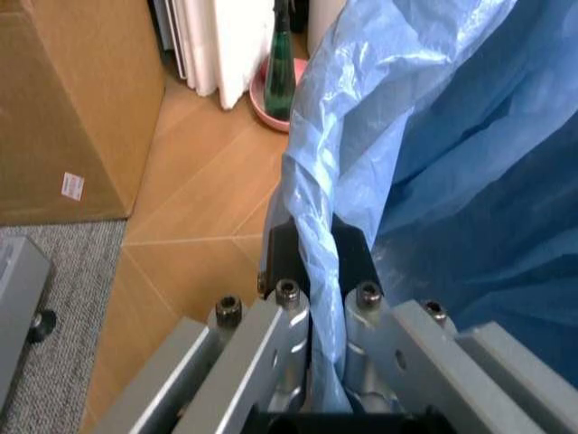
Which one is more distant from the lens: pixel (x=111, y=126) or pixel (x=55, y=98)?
pixel (x=111, y=126)
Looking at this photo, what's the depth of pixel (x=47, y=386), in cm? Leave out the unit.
40.8
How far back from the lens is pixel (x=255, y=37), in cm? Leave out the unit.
66.9
